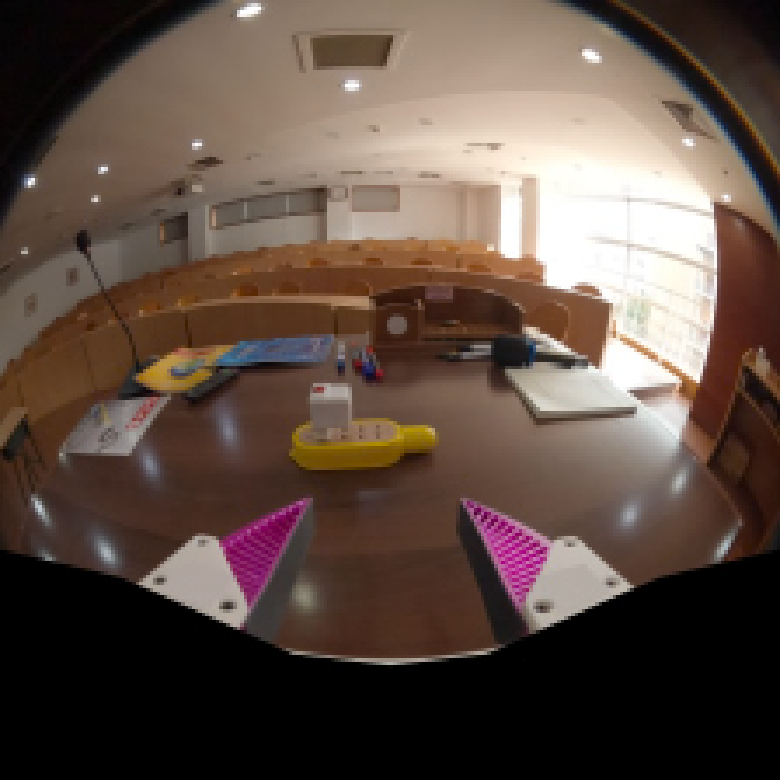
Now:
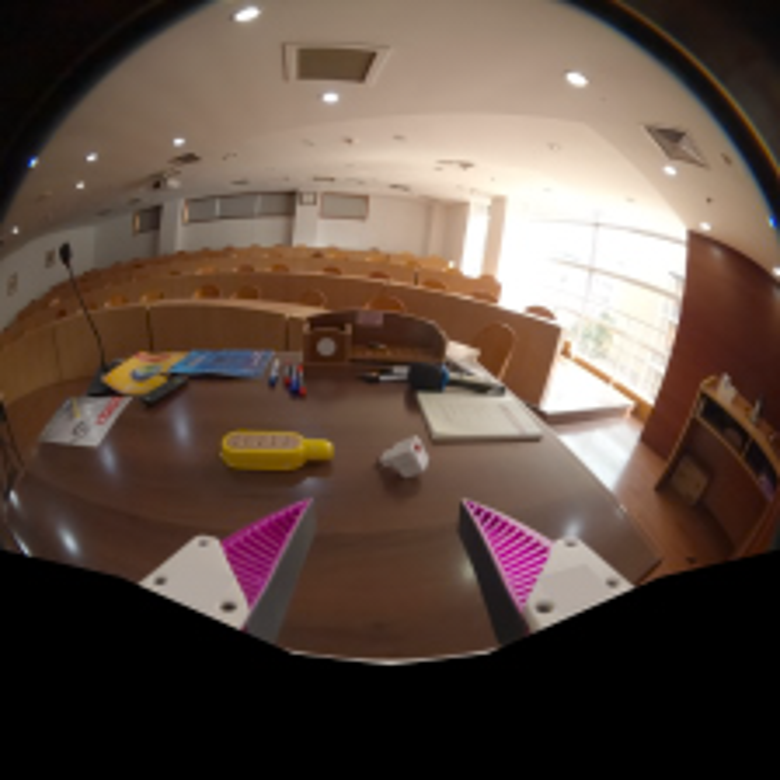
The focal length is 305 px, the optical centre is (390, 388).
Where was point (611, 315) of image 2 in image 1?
[652, 290]
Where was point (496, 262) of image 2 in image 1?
[535, 243]
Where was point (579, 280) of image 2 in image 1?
[618, 256]
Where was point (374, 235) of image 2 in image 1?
[409, 224]
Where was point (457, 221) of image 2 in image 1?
[491, 204]
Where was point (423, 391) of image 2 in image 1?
[510, 367]
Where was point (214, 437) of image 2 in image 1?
[277, 432]
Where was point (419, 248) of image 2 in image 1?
[456, 235]
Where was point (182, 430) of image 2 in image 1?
[236, 427]
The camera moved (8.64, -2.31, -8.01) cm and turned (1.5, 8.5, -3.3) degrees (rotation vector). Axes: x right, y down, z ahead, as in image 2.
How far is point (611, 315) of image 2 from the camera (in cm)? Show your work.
Match in image 1: (652, 290)
Lens distortion: too large to triangulate
Depth by eye: about 365.7 cm
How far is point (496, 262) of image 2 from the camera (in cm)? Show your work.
Match in image 1: (535, 243)
Lens distortion: too large to triangulate
Depth by eye: about 536.6 cm
